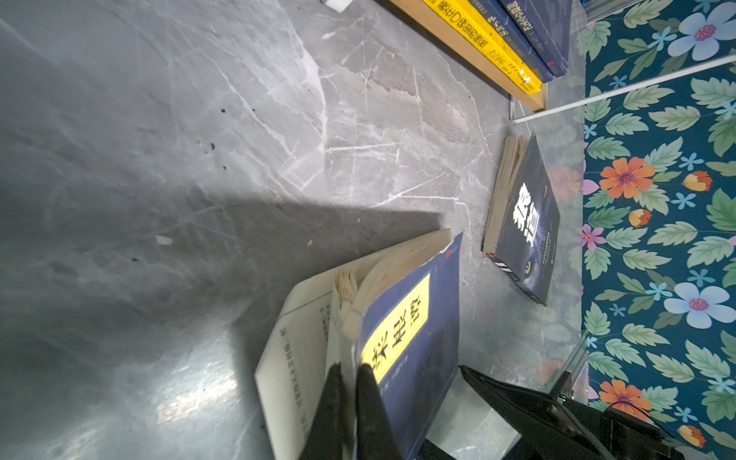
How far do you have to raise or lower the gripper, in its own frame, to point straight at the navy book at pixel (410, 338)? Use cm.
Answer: down by 2.5
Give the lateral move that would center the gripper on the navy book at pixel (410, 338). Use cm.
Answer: right by 3.0
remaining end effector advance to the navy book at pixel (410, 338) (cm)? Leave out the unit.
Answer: 3.9
